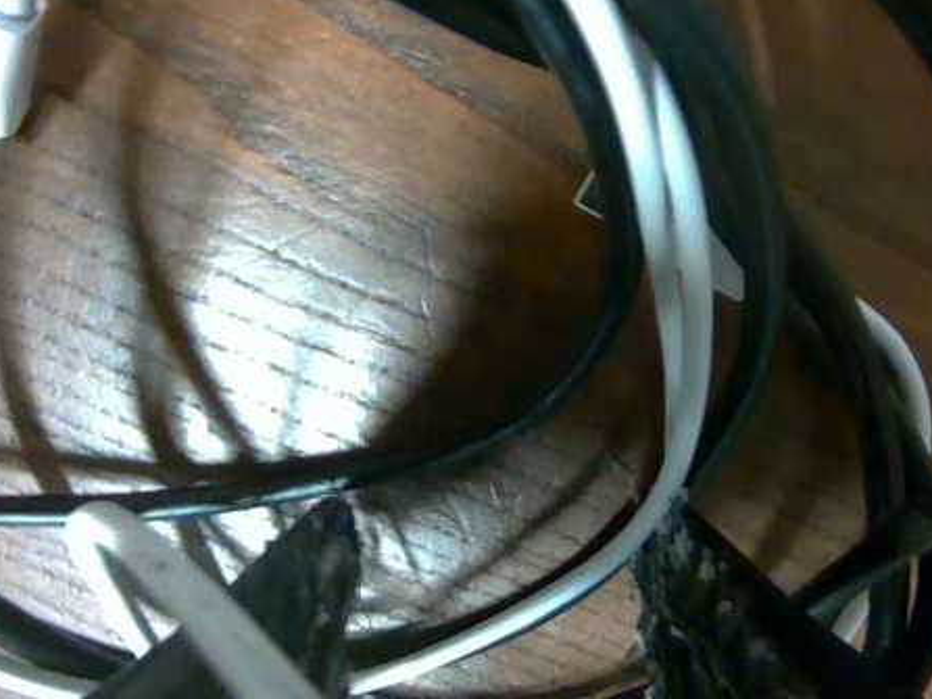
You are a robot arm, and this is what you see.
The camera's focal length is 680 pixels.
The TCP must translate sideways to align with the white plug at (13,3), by 2.3 inches to the left.
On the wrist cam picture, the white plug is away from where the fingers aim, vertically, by 2.8 inches up.
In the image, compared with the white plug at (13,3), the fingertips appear lower.
